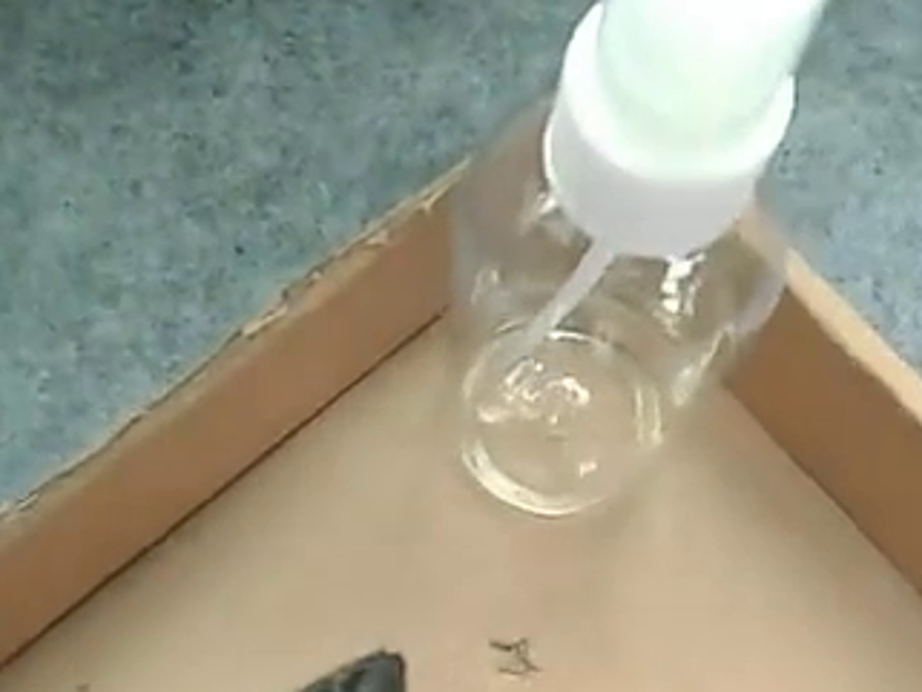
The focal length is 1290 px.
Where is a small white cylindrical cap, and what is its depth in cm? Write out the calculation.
Pixel: (676, 87)
Endpoints: (605, 3), (790, 74)
Apparent size = √((790 − 605)² + (74 − 3)²) = 198 px
Real size ≈ 1.7 cm
Distance from the camera = focal length × real size / apparent size = 1290 × 1.7 / 198 = 11.1 cm
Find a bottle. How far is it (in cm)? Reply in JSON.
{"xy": [607, 279], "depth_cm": 14.1}
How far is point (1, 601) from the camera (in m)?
0.201
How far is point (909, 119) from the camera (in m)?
0.263
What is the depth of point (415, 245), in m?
0.216
